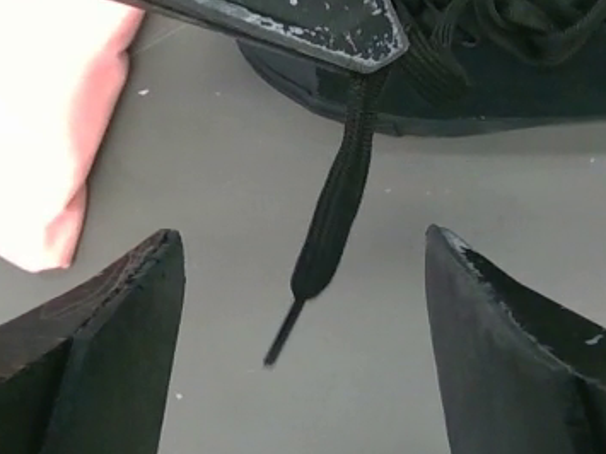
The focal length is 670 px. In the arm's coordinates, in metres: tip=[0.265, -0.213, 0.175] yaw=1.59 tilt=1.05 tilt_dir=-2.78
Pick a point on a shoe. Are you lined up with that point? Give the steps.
Shoe: at (586, 16)
Where the gripper would land if it went straight down: (329, 245)
Offset right in the picture ≈ 0.050 m
Offset up in the picture ≈ 0.066 m
Picture right, in the arm's axes = (cos(yaw), sin(yaw)) = (cos(1.59), sin(1.59)) = (-0.019, 1.000)
Picture up, in the arm's axes = (-sin(yaw), cos(yaw)) = (-1.000, -0.019)
Move = offset right × picture right + offset up × picture up = 0.050 × (-0.019, 1.000) + 0.066 × (-1.000, -0.019) = (-0.067, 0.049) m
Target = tip + move = (0.265, -0.213) + (-0.067, 0.049) = (0.198, -0.164) m
Length of the move = √((-0.067)² + 0.049²) = 0.083 m
Lined up (within 0.02 m)? 0.083 ≥ 0.02, so no
